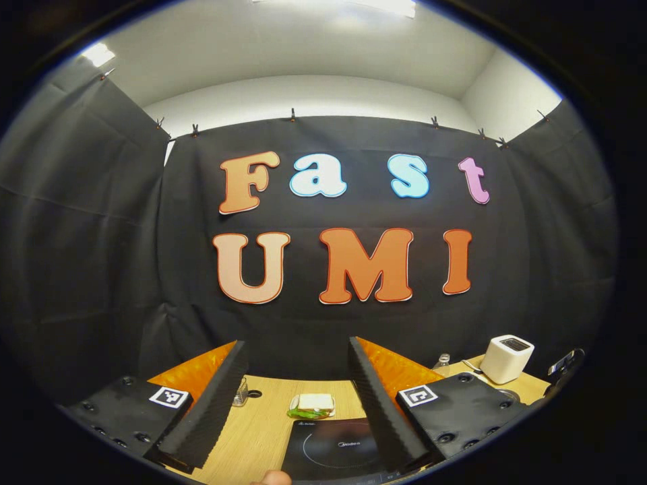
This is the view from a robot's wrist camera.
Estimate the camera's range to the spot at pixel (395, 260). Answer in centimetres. approximately 74.4 cm
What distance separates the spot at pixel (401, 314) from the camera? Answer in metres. approximately 0.715 m
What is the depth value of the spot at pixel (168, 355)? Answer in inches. approximately 22.5 in
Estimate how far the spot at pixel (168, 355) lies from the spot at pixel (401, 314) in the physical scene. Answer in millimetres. approximately 919 mm
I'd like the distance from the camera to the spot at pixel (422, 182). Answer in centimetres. approximately 80.0 cm
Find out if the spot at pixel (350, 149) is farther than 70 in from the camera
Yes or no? no
